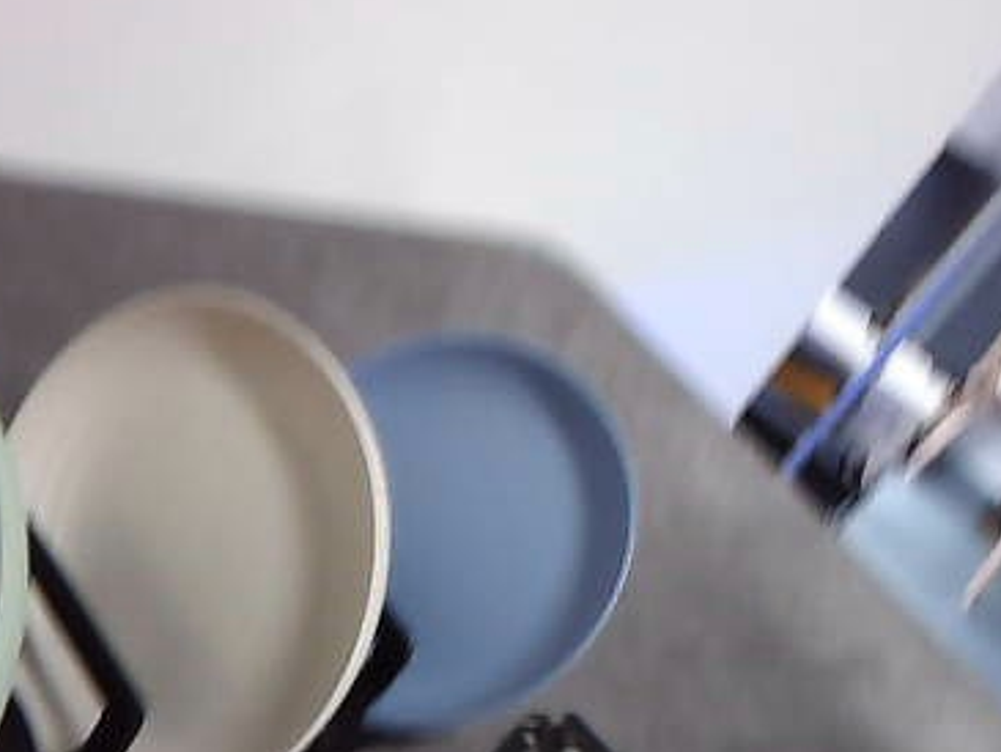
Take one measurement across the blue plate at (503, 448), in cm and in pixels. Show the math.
Real span ≈ 18.0 cm
Opposite edges: (492, 335), (507, 708)
Span in pixels = √((507 - 492)² + (708 - 335)²) = 373 px
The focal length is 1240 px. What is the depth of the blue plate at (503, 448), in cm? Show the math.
Distance from the camera = focal length × real span / span in pixels = 1240 × 18.0 / 373 = 59.8 cm
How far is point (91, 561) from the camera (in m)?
0.510
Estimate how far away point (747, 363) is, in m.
1.604
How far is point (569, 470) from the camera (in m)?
0.588
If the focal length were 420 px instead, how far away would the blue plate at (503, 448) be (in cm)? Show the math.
Distance from the camera = focal length × real span / span in pixels = 420 × 18.0 / 373 = 20.3 cm
